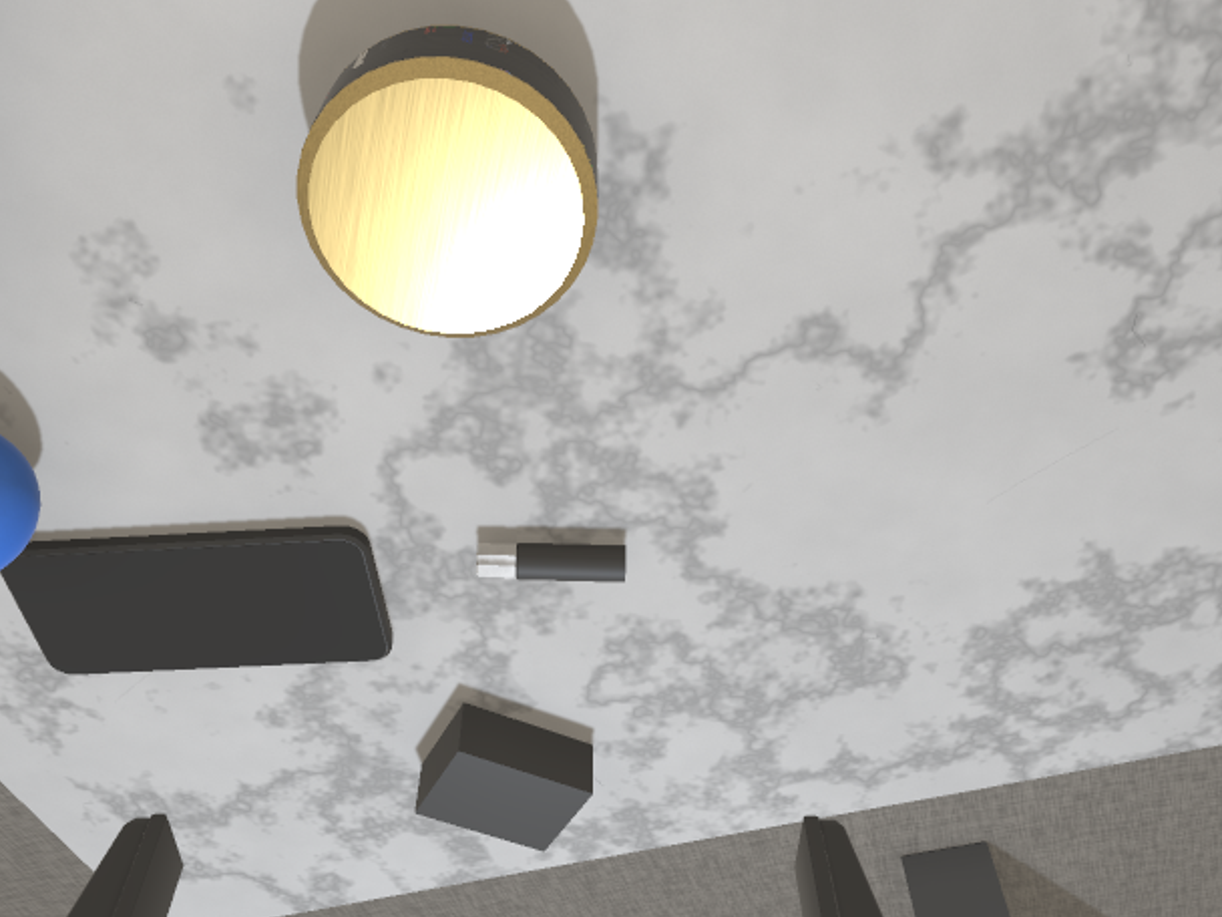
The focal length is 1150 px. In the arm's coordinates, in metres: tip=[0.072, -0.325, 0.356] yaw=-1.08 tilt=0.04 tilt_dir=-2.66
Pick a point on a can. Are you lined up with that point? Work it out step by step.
Can: at (451, 181)
Spot straight below the gripper: (552, 28)
Error right in the picture ≈ -0.028 m
Error up in the picture ≈ -0.031 m
Picture right, in the arm's axes = (cos(yaw), sin(yaw)) = (cos(-1.08), sin(-1.08)) = (0.471, -0.882)
Picture up, in the arm's axes = (-sin(yaw), cos(yaw)) = (0.882, 0.471)
Move = error right × picture right + error up × picture up = -0.028 × (0.471, -0.882) + (-0.031) × (0.882, 0.471) = (-0.041, 0.010) m
Goal = tip + move = (0.072, -0.325) + (-0.041, 0.010) = (0.031, -0.315) m
Distance to move = √((-0.041)² + 0.010²) = 0.042 m
Lined up (within 0.02 m)? 0.042 ≥ 0.02, so no
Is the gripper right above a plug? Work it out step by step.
Plug: at (551, 562)
Spot straight below the gripper: (552, 28)
Error right in the picture ≈ -0.003 m
Error up in the picture ≈ -0.193 m
Picture right, in the arm's axes = (cos(yaw), sin(yaw)) = (cos(-1.08), sin(-1.08)) = (0.471, -0.882)
Picture up, in the arm's axes = (-sin(yaw), cos(yaw)) = (0.882, 0.471)
Move = error right × picture right + error up × picture up = -0.003 × (0.471, -0.882) + (-0.193) × (0.882, 0.471) = (-0.172, -0.088) m
Goal = tip + move = (0.072, -0.325) + (-0.172, -0.088) = (-0.100, -0.413) m
Distance to move = √((-0.172)² + (-0.088)²) = 0.193 m
Lined up (within 0.02 m)? 0.193 ≥ 0.02, so no
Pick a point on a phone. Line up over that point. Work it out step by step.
Phone: at (204, 600)
Spot straight below the gripper: (552, 28)
Error right in the picture ≈ -0.141 m
Error up in the picture ≈ -0.218 m
Picture right, in the arm's axes = (cos(yaw), sin(yaw)) = (cos(-1.08), sin(-1.08)) = (0.471, -0.882)
Picture up, in the arm's axes = (-sin(yaw), cos(yaw)) = (0.882, 0.471)
Move = error right × picture right + error up × picture up = -0.141 × (0.471, -0.882) + (-0.218) × (0.882, 0.471) = (-0.259, 0.022) m
Goal = tip + move = (0.072, -0.325) + (-0.259, 0.022) = (-0.187, -0.303) m
Distance to move = √((-0.259)² + 0.022²) = 0.260 m
Lined up before the move (within 0.02 m)? 0.260 ≥ 0.02, so no
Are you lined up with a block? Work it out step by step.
Block: at (505, 779)
Spot straight below the gripper: (552, 28)
Error right in the picture ≈ -0.024 m
Error up in the picture ≈ -0.307 m
Picture right, in the arm's axes = (cos(yaw), sin(yaw)) = (cos(-1.08), sin(-1.08)) = (0.471, -0.882)
Picture up, in the arm's axes = (-sin(yaw), cos(yaw)) = (0.882, 0.471)
Move = error right × picture right + error up × picture up = -0.024 × (0.471, -0.882) + (-0.307) × (0.882, 0.471) = (-0.282, -0.123) m
Goal = tip + move = (0.072, -0.325) + (-0.282, -0.123) = (-0.210, -0.448) m
Distance to move = √((-0.282)² + (-0.123)²) = 0.308 m
Lined up (within 0.02 m)? 0.308 ≥ 0.02, so no
